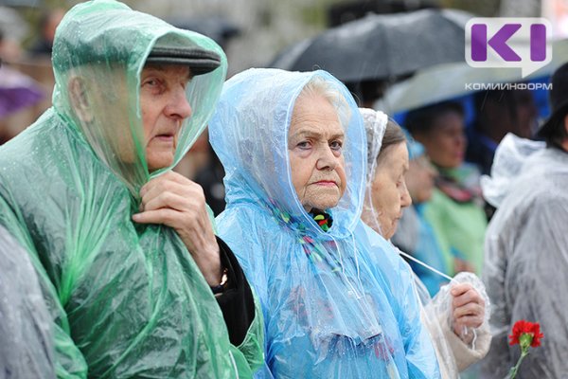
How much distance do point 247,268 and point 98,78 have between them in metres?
1.41

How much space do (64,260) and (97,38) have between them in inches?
21.4

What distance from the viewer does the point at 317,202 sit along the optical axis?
22.5 ft

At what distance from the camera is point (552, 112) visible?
32.0 feet

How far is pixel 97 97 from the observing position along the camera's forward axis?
530 cm

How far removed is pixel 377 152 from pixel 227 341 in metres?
2.74

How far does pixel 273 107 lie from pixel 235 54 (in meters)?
19.2

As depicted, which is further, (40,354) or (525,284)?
(525,284)

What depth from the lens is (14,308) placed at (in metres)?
4.72

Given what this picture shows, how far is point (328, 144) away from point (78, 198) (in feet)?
6.32

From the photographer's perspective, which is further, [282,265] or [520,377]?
[520,377]

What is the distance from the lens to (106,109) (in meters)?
5.28

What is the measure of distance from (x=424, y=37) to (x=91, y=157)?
10049 mm

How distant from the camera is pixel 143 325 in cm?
516

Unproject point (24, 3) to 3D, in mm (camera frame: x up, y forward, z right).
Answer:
(1828, 22297, -2553)

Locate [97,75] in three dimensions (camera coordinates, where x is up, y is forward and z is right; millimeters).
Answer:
(266, 5289, -434)

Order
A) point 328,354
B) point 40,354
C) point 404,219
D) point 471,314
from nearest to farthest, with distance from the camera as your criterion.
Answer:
point 40,354, point 328,354, point 471,314, point 404,219

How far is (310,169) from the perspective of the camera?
6.87 meters

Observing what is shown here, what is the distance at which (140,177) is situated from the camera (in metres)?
5.45

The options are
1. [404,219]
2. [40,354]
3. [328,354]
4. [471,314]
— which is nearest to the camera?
[40,354]

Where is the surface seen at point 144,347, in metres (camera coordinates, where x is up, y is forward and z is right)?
(-0.36, 5.16, -0.32)

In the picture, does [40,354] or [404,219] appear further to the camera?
[404,219]

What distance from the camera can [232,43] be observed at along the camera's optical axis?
85.4ft
